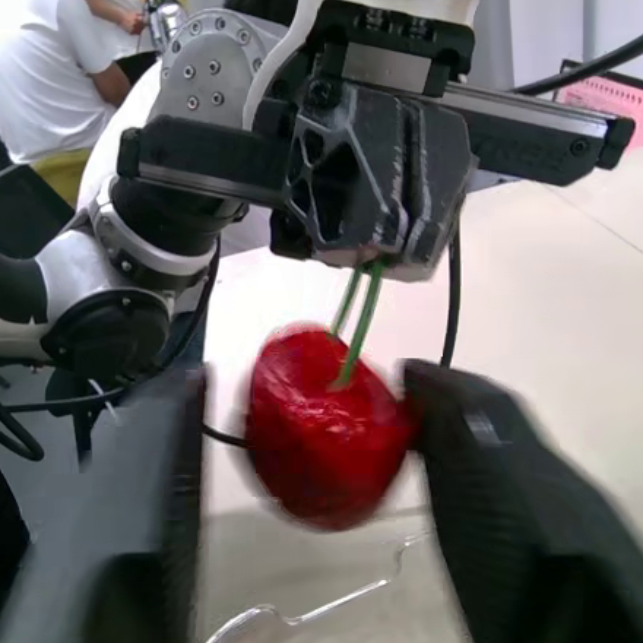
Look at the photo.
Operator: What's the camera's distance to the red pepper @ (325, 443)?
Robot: roughly 3.3 inches
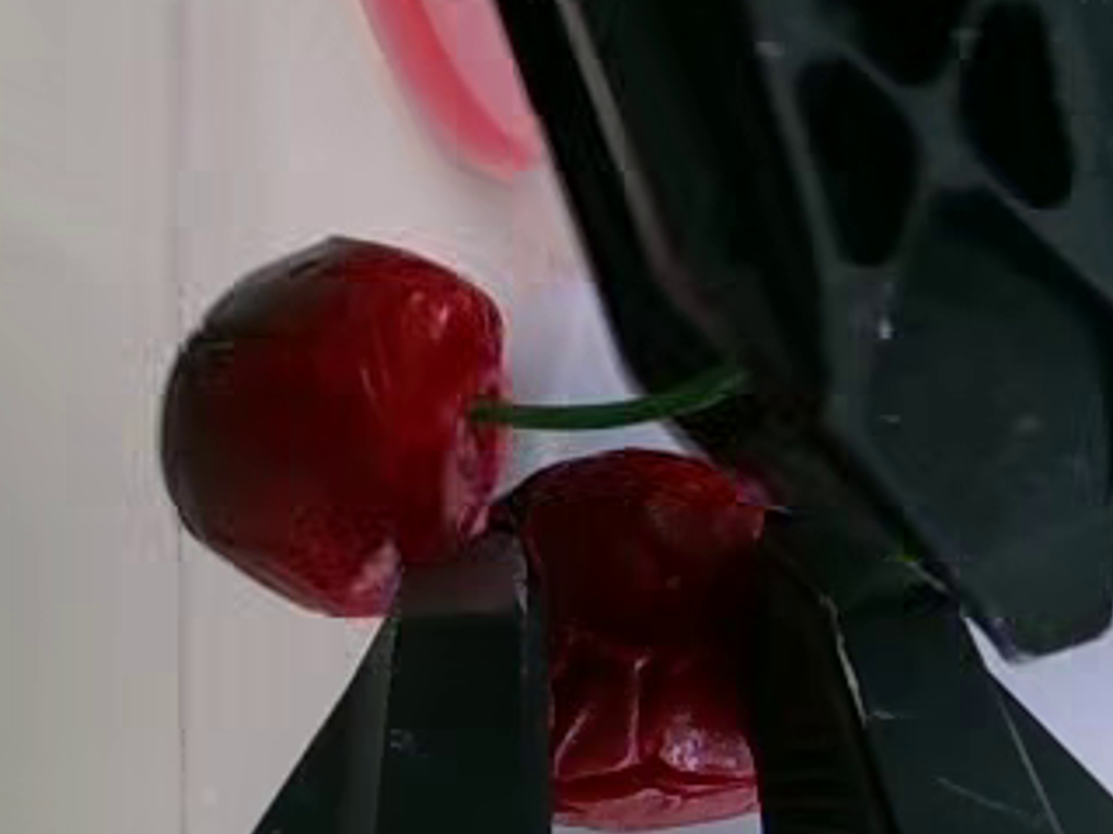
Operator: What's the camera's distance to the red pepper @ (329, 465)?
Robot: roughly 4.1 inches
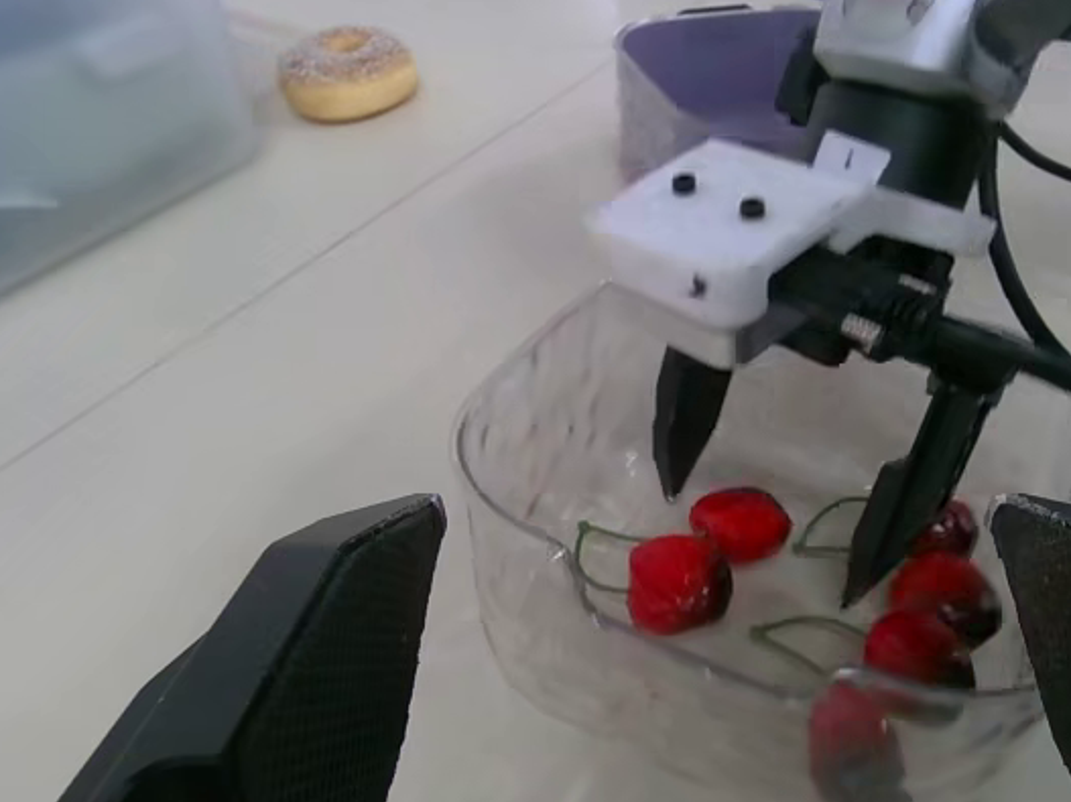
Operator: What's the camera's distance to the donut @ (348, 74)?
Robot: roughly 19.3 inches
